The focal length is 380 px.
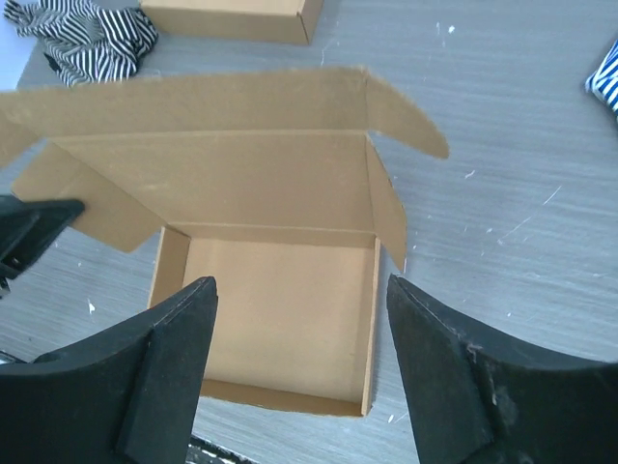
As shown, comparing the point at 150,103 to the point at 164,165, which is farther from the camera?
the point at 164,165

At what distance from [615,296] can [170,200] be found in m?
0.476

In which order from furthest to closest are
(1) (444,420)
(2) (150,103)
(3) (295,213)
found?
(3) (295,213) > (2) (150,103) > (1) (444,420)

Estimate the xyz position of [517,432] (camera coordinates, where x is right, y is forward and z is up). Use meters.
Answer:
(0.035, 0.062, -0.032)

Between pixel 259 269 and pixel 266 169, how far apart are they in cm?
21.2

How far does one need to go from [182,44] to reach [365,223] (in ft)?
1.474

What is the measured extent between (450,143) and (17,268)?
478mm

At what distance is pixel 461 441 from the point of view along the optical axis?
0.080 metres

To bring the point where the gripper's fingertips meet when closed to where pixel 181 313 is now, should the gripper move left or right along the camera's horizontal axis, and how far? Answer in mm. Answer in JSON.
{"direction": "left", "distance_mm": 33}

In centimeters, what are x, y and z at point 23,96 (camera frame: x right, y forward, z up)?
(-18.6, 24.8, 9.3)

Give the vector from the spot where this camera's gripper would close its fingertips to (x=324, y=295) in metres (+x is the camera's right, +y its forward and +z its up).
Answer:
(0.028, 0.313, -0.054)

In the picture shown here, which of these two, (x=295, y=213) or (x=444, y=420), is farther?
(x=295, y=213)

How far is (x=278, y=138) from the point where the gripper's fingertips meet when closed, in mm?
136

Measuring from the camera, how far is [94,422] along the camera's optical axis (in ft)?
0.214

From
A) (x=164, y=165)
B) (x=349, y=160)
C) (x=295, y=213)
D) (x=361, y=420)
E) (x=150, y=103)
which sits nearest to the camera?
(x=150, y=103)

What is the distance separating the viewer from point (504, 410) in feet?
0.203

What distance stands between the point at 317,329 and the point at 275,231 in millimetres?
127

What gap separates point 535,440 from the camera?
58 millimetres

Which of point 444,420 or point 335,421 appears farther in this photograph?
point 335,421

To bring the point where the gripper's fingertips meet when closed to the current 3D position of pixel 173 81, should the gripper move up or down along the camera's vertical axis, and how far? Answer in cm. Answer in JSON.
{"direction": "up", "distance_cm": 10.7}

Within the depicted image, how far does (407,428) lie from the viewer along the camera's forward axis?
0.410 meters

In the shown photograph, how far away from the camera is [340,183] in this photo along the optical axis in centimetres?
30.6

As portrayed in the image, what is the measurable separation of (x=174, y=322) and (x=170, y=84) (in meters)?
0.168

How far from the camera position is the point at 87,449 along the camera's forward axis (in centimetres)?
6.7

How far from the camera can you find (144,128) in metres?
0.265

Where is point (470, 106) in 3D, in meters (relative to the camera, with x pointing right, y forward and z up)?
(0.211, 0.477, 0.164)

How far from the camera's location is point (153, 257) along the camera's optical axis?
1.728 ft
